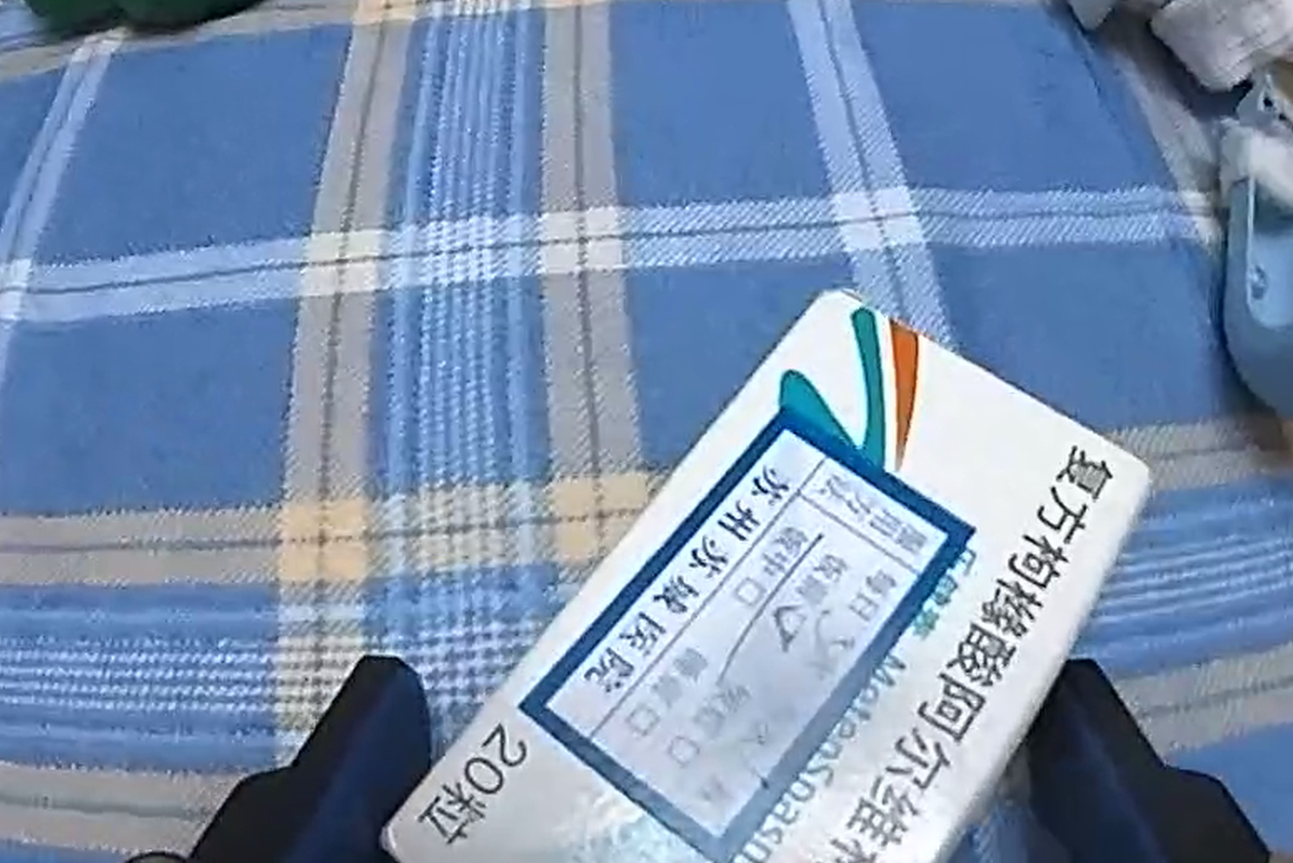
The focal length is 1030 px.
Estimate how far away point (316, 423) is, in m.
0.140
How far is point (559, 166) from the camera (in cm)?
16.7
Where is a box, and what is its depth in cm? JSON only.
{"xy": [701, 812], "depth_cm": 9.8}
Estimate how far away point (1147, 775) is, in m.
0.091
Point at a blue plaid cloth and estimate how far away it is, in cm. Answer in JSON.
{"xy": [164, 381], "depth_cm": 14.1}
